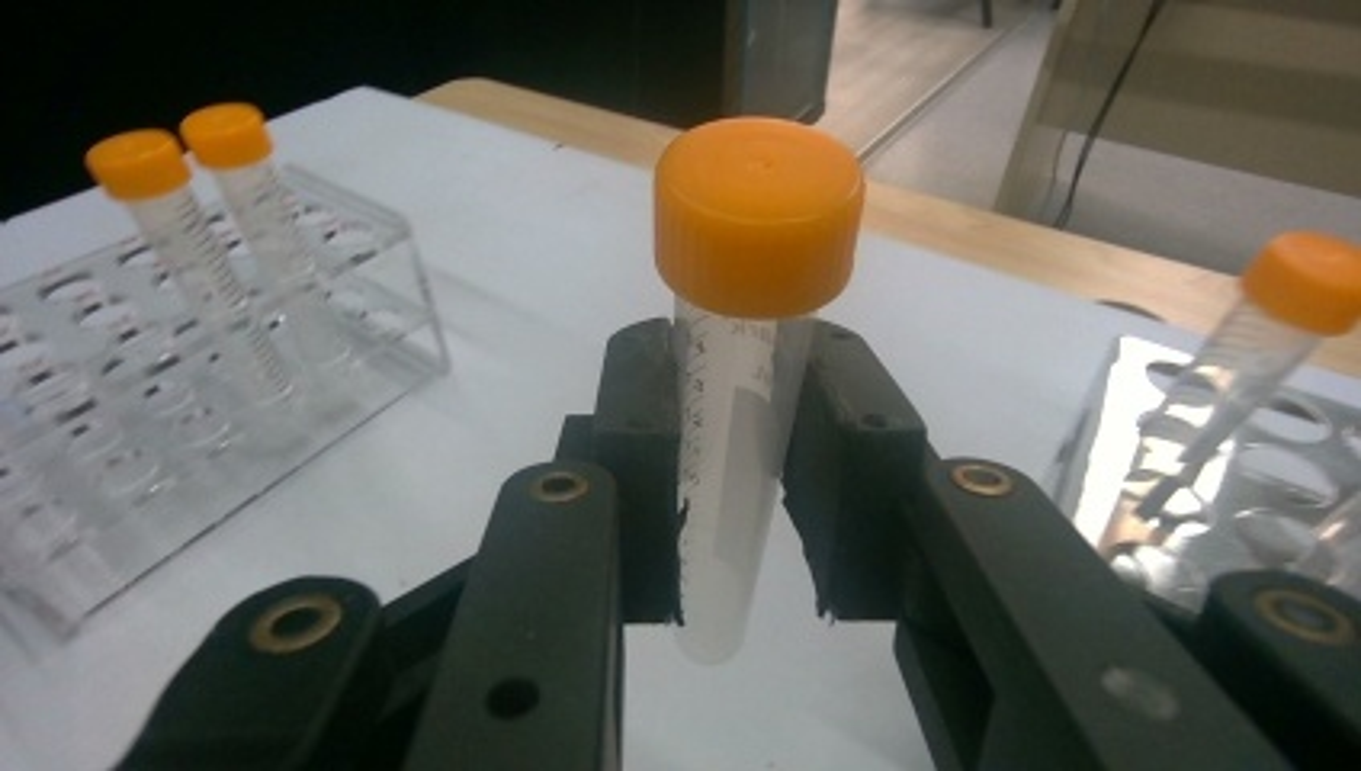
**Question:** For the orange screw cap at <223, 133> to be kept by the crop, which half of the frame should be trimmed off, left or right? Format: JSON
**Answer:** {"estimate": "right"}

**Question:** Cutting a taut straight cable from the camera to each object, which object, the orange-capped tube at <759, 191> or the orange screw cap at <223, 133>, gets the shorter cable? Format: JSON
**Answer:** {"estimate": "the orange-capped tube"}

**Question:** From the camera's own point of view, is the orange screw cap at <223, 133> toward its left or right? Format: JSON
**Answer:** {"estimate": "left"}

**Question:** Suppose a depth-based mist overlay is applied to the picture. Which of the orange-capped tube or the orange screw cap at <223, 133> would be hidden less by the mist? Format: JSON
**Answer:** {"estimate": "the orange-capped tube"}

